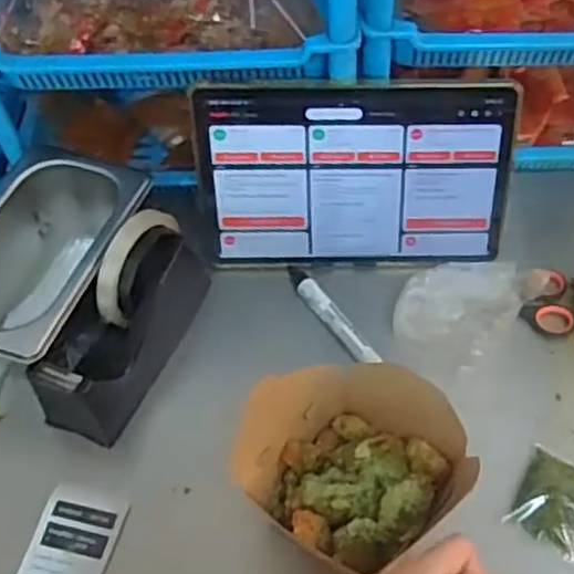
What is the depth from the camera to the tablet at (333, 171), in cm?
61.5
